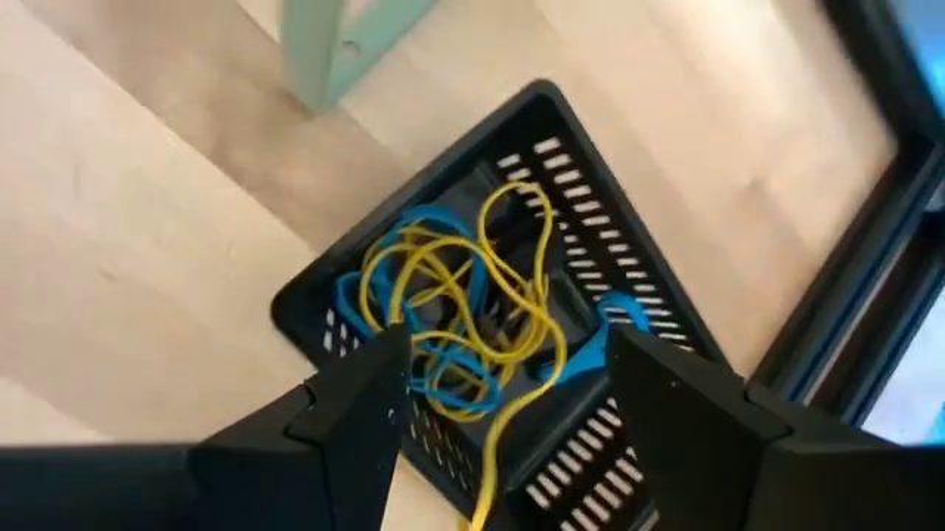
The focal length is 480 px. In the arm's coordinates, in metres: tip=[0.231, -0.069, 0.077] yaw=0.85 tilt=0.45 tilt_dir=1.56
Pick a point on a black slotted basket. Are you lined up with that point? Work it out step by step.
Black slotted basket: pixel (488, 280)
Where the gripper would land: (423, 294)
Offset right in the picture ≈ 0.026 m
Offset up in the picture ≈ 0.005 m
Picture right, in the arm's axes = (cos(yaw), sin(yaw)) = (cos(0.85), sin(0.85)) = (0.660, 0.751)
Picture up, in the arm's axes = (-sin(yaw), cos(yaw)) = (-0.751, 0.660)
Move = offset right × picture right + offset up × picture up = 0.026 × (0.660, 0.751) + 0.005 × (-0.751, 0.660) = (0.013, 0.023) m
Target = tip + move = (0.231, -0.069) + (0.013, 0.023) = (0.244, -0.046) m
Distance to move = √(0.013² + 0.023²) = 0.026 m
Lined up (within 0.02 m)? 0.026 ≥ 0.02, so no
